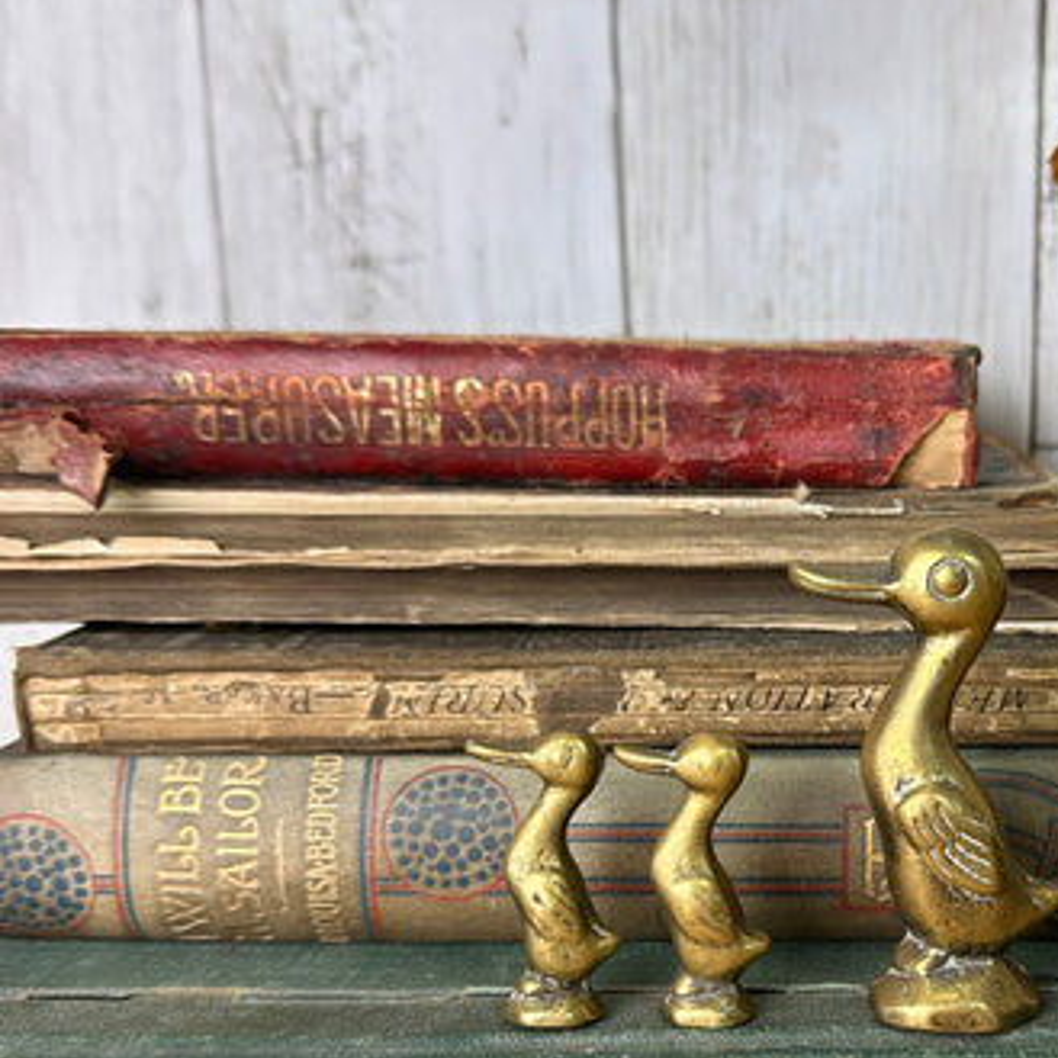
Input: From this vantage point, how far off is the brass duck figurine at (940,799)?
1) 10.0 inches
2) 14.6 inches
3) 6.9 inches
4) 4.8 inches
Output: 2) 14.6 inches
